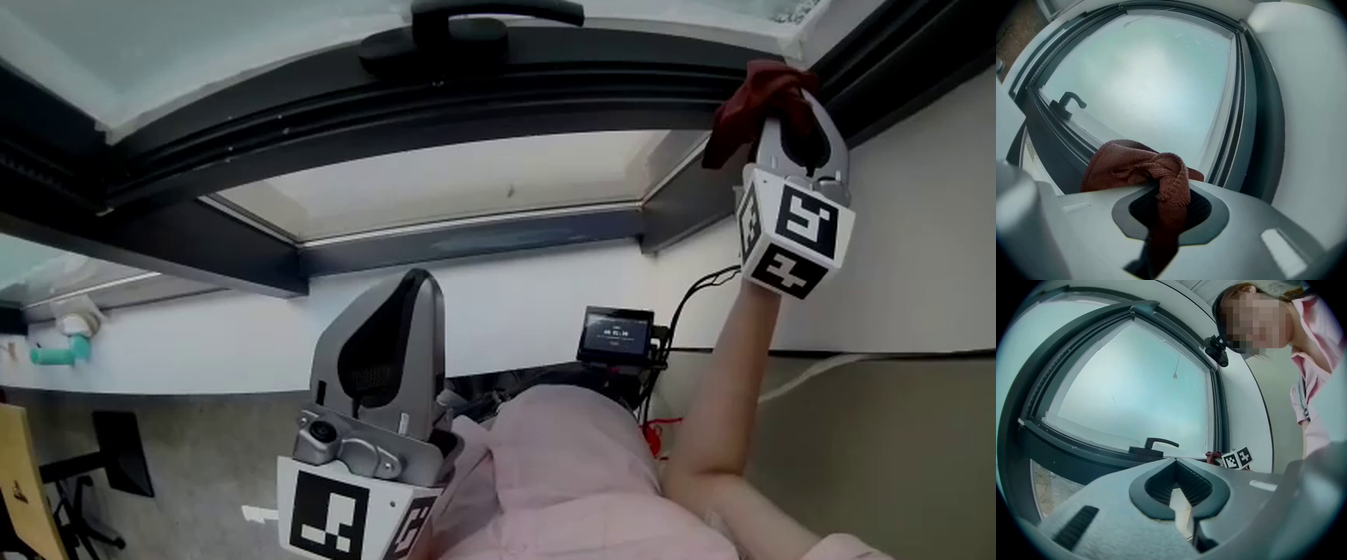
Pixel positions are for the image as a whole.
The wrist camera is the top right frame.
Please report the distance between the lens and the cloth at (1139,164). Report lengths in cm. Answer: Roughly 8.7 centimeters from the viewpoint.
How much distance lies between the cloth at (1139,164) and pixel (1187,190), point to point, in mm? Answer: That's roughly 51 millimeters.
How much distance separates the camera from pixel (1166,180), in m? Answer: Looks like 0.074 meters.
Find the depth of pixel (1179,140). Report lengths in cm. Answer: About 18.7 centimeters from the camera.
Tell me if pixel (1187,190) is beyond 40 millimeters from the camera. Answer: Yep.
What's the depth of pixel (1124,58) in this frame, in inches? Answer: 7.8 inches from the camera.
